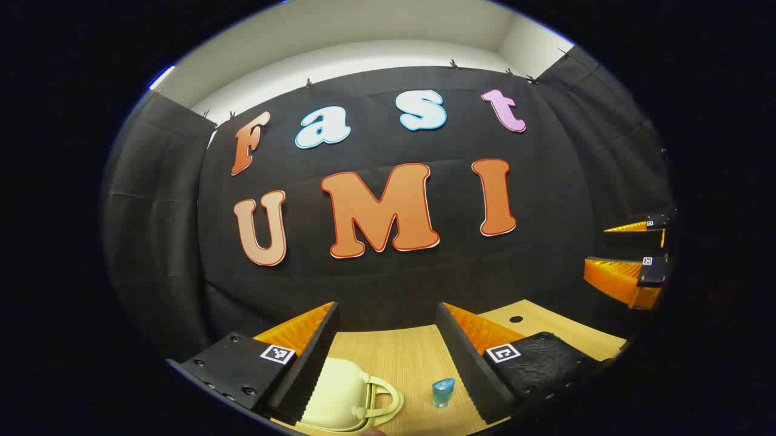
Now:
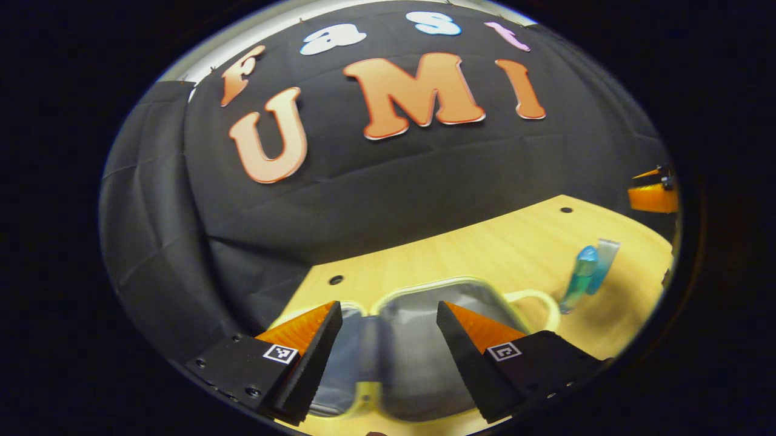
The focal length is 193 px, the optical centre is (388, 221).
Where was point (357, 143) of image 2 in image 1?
[325, 255]
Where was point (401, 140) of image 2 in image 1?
[358, 260]
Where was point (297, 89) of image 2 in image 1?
[283, 194]
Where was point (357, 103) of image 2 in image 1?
[327, 219]
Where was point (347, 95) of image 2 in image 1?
[321, 208]
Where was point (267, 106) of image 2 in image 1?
[261, 200]
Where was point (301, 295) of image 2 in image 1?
hidden
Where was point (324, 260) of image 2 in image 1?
hidden
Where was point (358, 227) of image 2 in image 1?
hidden
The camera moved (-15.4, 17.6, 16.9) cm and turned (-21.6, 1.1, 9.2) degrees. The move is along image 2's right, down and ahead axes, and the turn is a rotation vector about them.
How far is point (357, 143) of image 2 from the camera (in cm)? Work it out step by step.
Match in image 1: (325, 255)
Lens distortion: too large to triangulate
Depth ≈ 50.9 cm
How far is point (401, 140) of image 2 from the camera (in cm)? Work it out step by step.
Match in image 1: (358, 260)
Lens distortion: too large to triangulate
Depth ≈ 51.4 cm
